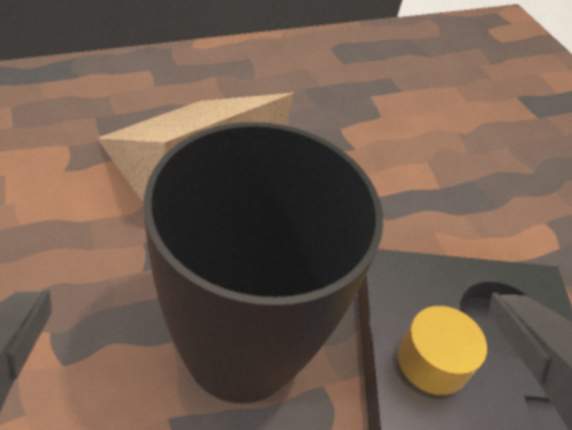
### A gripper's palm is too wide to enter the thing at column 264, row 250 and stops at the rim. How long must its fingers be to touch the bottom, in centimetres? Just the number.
10.9

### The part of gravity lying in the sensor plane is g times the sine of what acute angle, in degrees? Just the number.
41

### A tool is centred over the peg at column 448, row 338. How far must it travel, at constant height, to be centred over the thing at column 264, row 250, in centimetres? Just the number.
9.0

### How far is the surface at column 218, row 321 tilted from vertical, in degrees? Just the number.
3

